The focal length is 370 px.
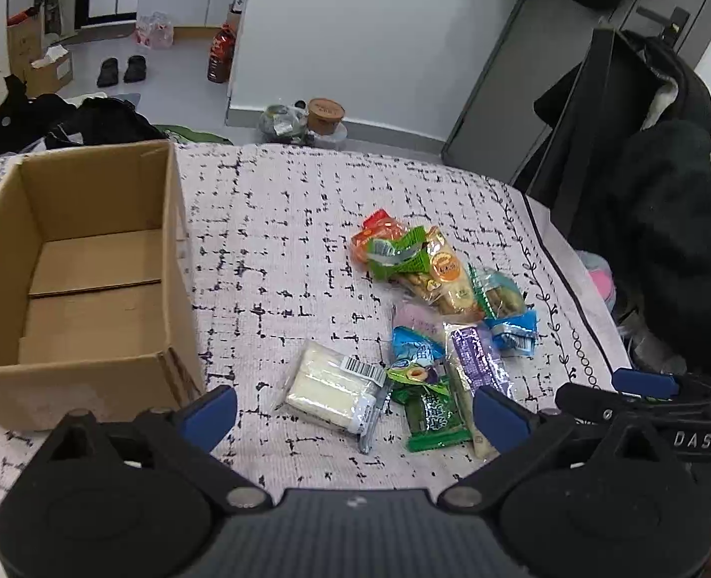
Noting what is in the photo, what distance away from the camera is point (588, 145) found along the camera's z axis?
1.243ft

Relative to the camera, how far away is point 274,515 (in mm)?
53

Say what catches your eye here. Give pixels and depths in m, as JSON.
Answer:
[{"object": "box", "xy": [84, 276], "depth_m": 0.267}, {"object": "white packet", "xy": [329, 391], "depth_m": 0.252}, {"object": "cloth", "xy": [284, 208], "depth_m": 0.386}]

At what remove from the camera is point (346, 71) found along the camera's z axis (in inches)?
48.10

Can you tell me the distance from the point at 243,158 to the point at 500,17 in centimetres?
129.6

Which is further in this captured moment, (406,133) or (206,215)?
(406,133)

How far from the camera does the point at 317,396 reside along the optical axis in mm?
249

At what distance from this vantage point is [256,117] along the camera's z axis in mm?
1280

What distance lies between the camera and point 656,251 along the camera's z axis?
1.108 ft

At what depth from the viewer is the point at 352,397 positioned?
252 mm

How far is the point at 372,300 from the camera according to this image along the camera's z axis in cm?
34.0

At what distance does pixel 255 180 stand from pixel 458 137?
4.280ft

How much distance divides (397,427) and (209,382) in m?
0.149

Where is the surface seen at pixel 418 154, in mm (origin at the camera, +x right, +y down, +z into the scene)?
(276, -587, 1532)

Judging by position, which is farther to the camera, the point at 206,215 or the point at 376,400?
the point at 206,215

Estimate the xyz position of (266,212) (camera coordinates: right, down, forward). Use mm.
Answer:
(-93, -80, 375)

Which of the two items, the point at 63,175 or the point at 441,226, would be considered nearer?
the point at 63,175

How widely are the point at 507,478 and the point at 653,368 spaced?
1.716 ft
